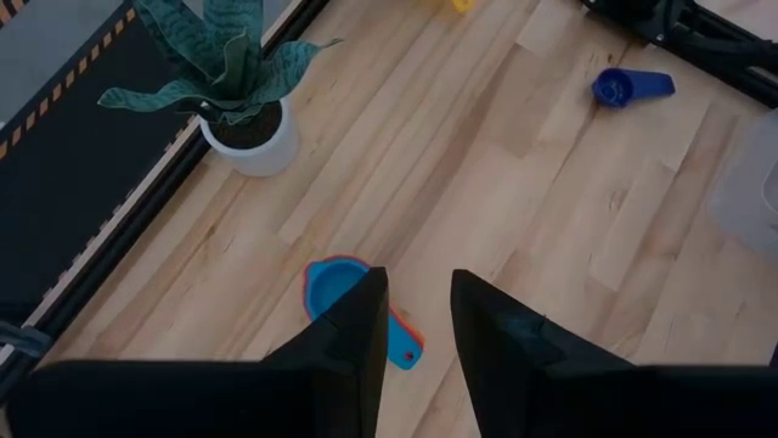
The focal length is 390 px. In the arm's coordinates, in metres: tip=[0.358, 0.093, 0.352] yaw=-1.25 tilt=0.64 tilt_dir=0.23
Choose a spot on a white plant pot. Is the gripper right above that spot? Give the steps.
White plant pot: pixel (263, 159)
Spot straight below the gripper: (380, 329)
Error right in the picture ≈ -0.134 m
Error up in the picture ≈ 0.179 m
Picture right, in the arm's axes = (cos(yaw), sin(yaw)) = (cos(-1.25), sin(-1.25)) = (0.315, -0.949)
Picture up, in the arm's axes = (-sin(yaw), cos(yaw)) = (0.949, 0.315)
Move = error right × picture right + error up × picture up = -0.134 × (0.315, -0.949) + 0.179 × (0.949, 0.315) = (0.128, 0.184) m
Target = tip + move = (0.358, 0.093) + (0.128, 0.184) = (0.486, 0.277) m
Distance to move = √(0.128² + 0.184²) = 0.224 m
Lined up (within 0.02 m)? 0.224 ≥ 0.02, so no
